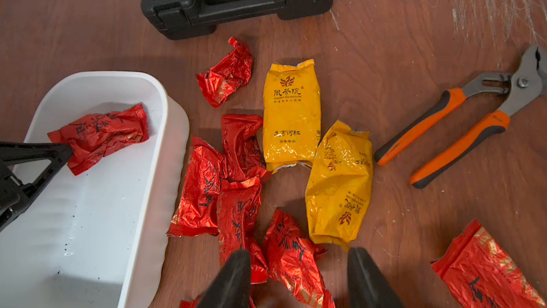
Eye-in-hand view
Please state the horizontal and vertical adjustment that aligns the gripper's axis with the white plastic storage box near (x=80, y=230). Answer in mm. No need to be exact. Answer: 259 millimeters left, 159 millimeters down
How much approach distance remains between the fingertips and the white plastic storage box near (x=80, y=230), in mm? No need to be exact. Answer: approximately 154 millimeters
